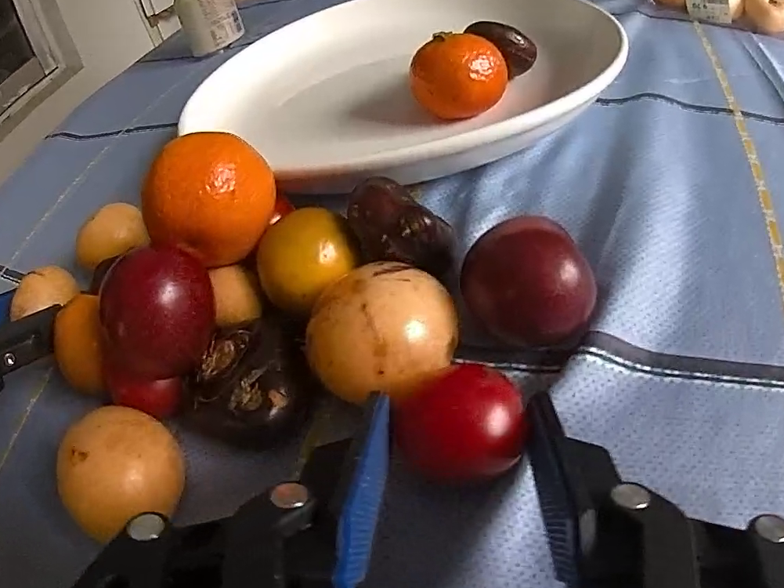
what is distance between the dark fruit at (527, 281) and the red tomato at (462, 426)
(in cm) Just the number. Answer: 4
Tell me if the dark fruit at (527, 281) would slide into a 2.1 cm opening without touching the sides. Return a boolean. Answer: false
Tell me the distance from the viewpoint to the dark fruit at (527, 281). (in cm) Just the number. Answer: 13
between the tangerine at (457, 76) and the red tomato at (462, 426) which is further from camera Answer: tangerine
